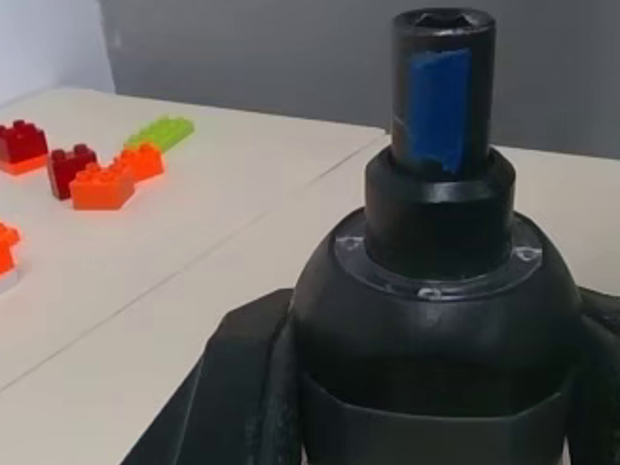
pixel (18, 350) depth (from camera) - 13.7 in
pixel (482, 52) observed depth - 2.9 in
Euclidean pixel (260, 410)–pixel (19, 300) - 13.9 in
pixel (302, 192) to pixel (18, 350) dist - 8.4 in
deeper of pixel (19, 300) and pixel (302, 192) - Pixel (302, 192)
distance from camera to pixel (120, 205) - 19.4 in
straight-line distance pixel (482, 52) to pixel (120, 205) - 17.4 in
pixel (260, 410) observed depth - 2.7 in
